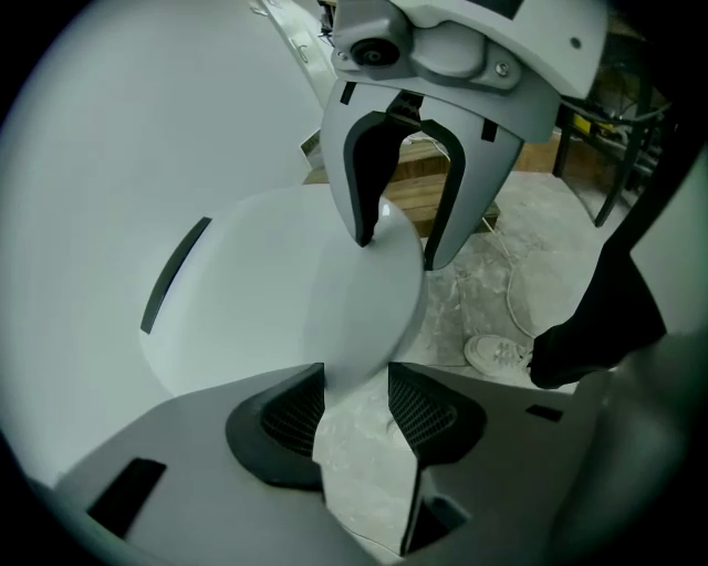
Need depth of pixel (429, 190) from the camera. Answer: Roughly 27.0 inches from the viewpoint.
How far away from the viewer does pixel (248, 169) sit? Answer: Estimated at 25.9 inches.
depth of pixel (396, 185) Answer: Pixel (396, 185) sits about 31.3 inches away.
